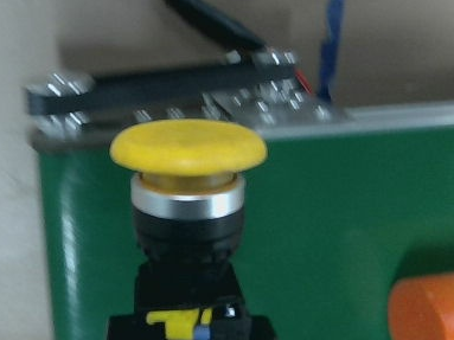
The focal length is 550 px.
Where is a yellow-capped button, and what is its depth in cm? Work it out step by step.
Position in the image: (187, 151)
Edge pixels: (110, 148), (267, 148)
Span in the image = 267 - 110 = 157 px
True span ≈ 4.2 cm
Distance = focal length × true span / span in the image = 550 × 4.2 / 157 = 14.7 cm
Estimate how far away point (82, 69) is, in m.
0.279
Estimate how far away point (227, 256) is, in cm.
14.6
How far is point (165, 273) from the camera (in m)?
0.147
